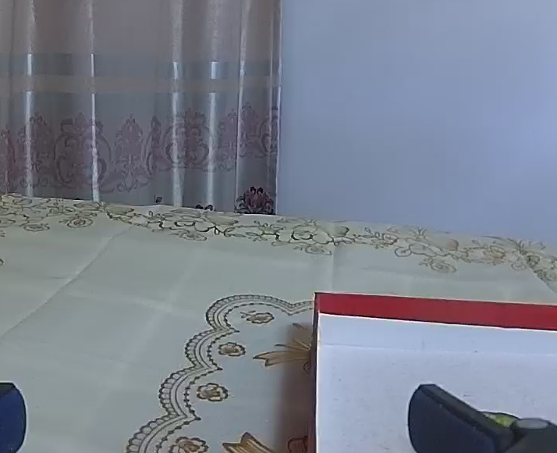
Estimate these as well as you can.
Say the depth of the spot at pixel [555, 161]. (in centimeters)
approx. 106.6 centimetres
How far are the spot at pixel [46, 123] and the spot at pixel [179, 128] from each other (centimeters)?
approx. 32.3 centimetres
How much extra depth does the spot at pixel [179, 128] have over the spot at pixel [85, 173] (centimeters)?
approx. 22.8 centimetres
